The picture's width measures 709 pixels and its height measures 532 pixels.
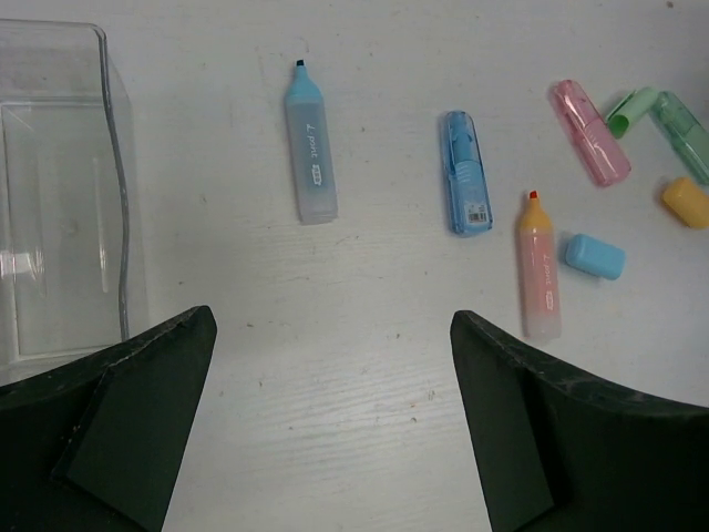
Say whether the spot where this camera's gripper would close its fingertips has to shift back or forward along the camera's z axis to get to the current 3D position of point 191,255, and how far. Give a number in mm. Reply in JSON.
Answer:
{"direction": "forward", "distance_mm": 109}

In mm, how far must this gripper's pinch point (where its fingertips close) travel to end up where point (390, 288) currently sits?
139

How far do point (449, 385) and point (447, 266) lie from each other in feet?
0.26

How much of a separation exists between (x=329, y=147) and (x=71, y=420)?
228 mm

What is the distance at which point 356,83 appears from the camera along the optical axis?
289 millimetres

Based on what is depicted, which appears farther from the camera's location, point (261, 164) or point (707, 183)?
point (707, 183)

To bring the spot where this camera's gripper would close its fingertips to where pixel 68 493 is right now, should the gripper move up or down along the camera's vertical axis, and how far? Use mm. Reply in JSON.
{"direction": "down", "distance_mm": 23}

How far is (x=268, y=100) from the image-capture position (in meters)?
0.28

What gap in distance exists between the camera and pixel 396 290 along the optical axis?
28.5cm

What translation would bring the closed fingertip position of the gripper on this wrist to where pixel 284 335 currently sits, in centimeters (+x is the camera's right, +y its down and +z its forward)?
(-3.3, 2.3, 11.8)

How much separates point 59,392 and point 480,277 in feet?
0.87

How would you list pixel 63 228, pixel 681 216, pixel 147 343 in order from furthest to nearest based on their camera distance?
pixel 681 216
pixel 63 228
pixel 147 343

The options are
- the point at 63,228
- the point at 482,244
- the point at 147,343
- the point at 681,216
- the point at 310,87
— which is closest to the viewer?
the point at 147,343

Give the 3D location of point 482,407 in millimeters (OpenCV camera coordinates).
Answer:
(36, 36, 115)

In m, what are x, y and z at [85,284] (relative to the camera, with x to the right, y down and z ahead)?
(-0.147, 0.008, 0.244)

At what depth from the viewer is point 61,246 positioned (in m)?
0.24

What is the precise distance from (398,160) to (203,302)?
155 millimetres

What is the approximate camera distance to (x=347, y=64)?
0.29 m

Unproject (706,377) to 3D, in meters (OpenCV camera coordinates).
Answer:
(0.283, 0.084, 0.338)

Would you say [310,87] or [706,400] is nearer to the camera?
[310,87]

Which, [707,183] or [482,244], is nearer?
[482,244]

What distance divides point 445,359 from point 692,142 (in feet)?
0.87

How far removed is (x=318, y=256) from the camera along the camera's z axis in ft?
0.90

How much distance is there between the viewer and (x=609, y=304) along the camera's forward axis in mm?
323

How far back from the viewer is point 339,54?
11.32 inches

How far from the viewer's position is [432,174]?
0.974 feet

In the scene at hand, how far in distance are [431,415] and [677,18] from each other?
14.95 inches
